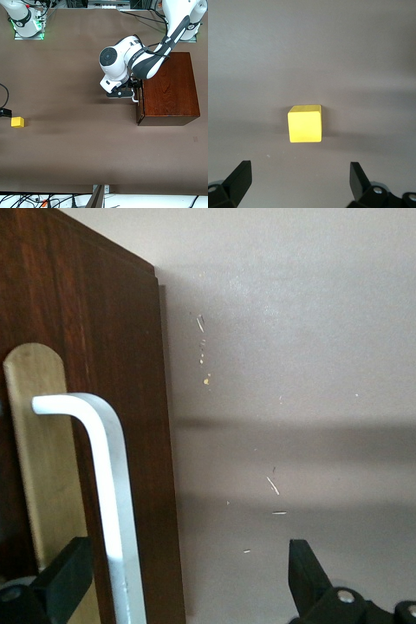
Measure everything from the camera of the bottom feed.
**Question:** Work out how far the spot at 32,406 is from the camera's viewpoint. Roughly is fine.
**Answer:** Around 13 centimetres

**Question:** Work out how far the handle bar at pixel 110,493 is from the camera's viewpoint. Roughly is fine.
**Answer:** Around 13 centimetres

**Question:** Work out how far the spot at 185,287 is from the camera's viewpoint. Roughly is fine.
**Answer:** Around 27 centimetres

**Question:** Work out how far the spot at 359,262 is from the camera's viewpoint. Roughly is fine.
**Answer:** Around 23 centimetres

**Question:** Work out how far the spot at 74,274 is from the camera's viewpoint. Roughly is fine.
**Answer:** Around 16 centimetres

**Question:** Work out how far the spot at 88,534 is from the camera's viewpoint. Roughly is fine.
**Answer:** Around 16 centimetres

